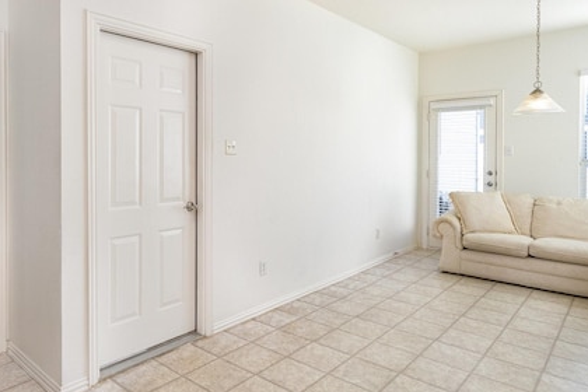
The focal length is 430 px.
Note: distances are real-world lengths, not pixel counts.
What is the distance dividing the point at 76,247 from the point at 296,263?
2.10 meters

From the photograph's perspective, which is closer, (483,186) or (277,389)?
(277,389)

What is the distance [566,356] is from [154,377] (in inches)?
104

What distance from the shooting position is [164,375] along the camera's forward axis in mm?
2525

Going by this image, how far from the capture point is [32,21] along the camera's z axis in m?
2.26

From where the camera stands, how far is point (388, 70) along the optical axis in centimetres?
537

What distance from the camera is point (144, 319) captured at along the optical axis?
9.08ft

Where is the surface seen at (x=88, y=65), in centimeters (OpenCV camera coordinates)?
(-114, -73, 220)

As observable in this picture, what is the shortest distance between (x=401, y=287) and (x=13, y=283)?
3.40 metres

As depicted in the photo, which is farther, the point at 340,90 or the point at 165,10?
the point at 340,90

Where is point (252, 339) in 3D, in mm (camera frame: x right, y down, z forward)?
(-306, 1004, 3082)

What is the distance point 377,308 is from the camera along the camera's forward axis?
3822 millimetres

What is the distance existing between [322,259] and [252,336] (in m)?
1.36

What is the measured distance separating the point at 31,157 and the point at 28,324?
1.01 meters

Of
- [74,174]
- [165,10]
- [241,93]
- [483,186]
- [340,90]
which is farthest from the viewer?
[483,186]

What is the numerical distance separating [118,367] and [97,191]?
109 cm

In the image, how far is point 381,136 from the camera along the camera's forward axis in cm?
527

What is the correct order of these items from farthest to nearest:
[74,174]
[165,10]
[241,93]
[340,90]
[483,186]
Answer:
[483,186] → [340,90] → [241,93] → [165,10] → [74,174]

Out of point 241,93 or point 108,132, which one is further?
point 241,93

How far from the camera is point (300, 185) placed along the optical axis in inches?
154

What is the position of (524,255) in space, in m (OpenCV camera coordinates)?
(2.24, 0.57, 4.62)

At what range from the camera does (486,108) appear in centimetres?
572

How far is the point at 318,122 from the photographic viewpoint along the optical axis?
4114 millimetres
